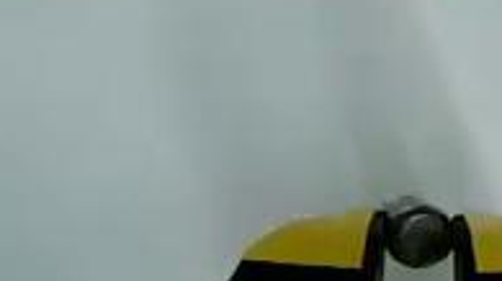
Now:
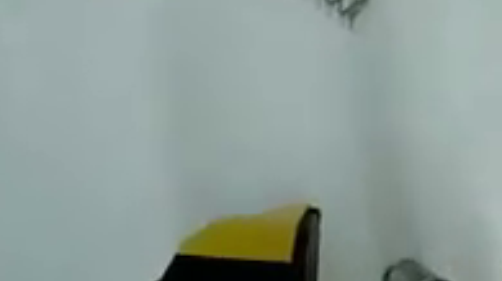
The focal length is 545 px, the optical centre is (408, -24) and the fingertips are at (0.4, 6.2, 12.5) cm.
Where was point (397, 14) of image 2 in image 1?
out of view
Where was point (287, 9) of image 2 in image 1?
out of view
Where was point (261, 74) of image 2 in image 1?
[218, 18]
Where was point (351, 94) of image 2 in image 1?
[315, 21]
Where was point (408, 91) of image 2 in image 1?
[375, 8]
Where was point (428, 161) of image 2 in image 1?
[409, 81]
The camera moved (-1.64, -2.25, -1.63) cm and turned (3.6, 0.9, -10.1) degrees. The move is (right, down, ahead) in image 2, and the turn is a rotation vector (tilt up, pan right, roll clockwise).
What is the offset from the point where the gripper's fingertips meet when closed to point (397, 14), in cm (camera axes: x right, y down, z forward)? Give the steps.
In image 1: out of view, so can't triangulate
Depth ~ 21.5 cm
Right of the camera = (x - centre x) * depth / focal length = (397 - 408) * 21.5 / 545 = -0.4 cm
Down from the camera = (y - centre y) * depth / focal length = (14 - (-24)) * 21.5 / 545 = 1.5 cm
From the fingertips = (right, down, depth) - fingertips = (-0.4, 1.5, 21.5) - (0.4, 6.2, 12.5) = (-0.8, -4.7, 9.0) cm
Would closing now pinch that exact spot? no
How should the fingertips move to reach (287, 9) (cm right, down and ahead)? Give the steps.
In image 1: out of view, so can't triangulate
Depth ~ 20.9 cm
Right of the camera ~ -4.8 cm
Down from the camera ~ 1.3 cm
From the fingertips = (right, down, depth) - fingertips = (-4.8, 1.3, 20.9) - (0.4, 6.2, 12.5) = (-5.2, -4.9, 8.4) cm
Would closing now pinch that exact spot? no
